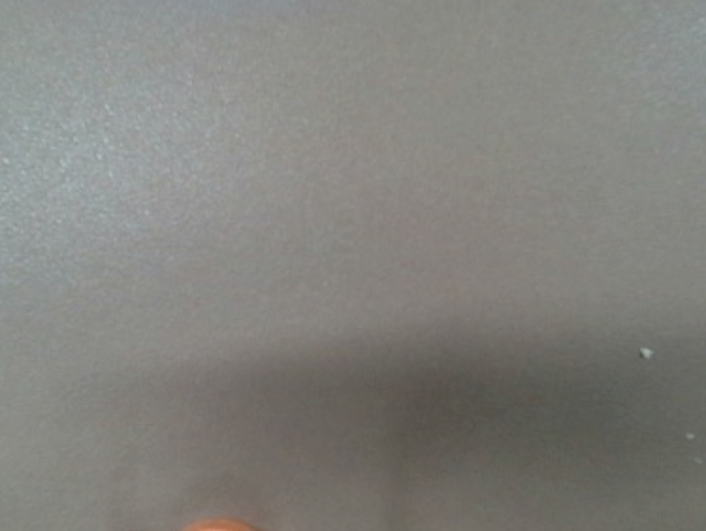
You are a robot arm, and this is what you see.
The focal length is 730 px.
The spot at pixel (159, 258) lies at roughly 0.157 m from the camera.
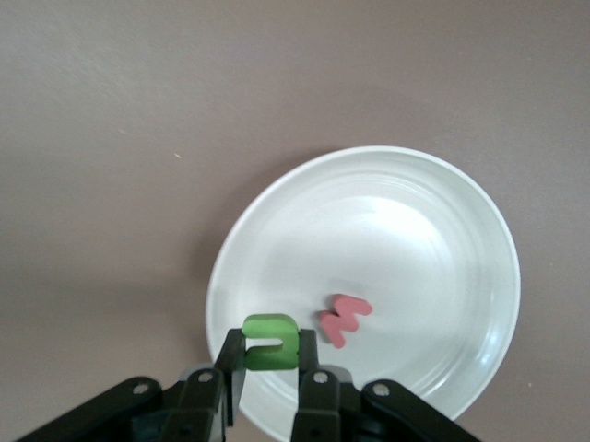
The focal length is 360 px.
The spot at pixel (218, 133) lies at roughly 0.213 m from the camera.
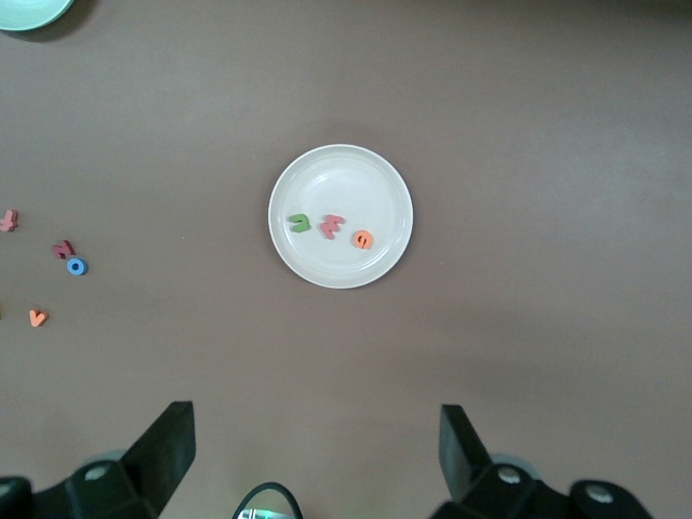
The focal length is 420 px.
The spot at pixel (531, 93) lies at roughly 0.563 m from the camera.
